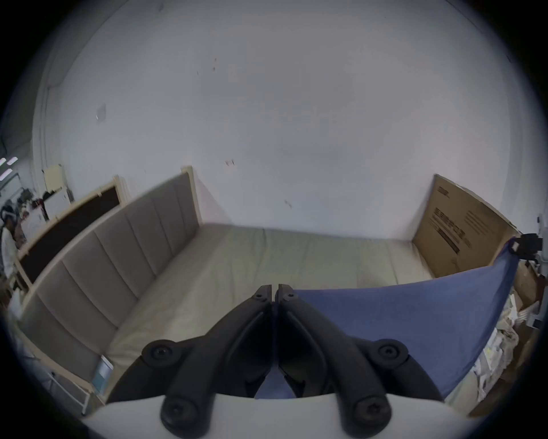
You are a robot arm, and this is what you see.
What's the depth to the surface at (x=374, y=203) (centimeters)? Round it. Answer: Maybe 83cm.
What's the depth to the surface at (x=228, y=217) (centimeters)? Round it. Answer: Maybe 102cm.
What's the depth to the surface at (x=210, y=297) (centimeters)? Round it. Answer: Maybe 57cm.
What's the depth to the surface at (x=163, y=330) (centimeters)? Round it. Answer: Maybe 41cm.
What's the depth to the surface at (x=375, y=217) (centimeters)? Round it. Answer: Maybe 87cm.
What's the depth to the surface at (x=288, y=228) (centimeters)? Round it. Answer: Maybe 99cm.
